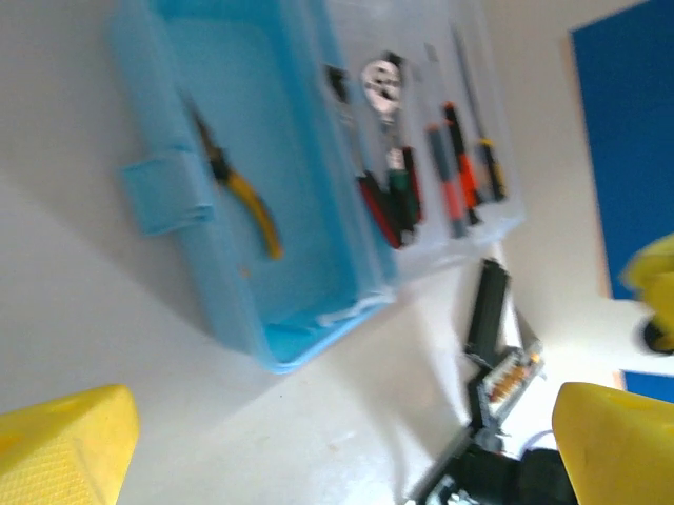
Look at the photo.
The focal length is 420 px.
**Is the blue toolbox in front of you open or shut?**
Open

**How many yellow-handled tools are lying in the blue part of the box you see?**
There is one yellow-handled tool in the blue part of the box.

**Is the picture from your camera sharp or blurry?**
Somewhat blurry

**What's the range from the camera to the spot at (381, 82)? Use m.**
0.332 m

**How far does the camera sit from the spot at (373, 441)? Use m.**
0.428 m

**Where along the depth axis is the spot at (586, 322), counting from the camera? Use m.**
0.698 m

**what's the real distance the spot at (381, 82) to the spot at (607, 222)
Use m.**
0.494 m

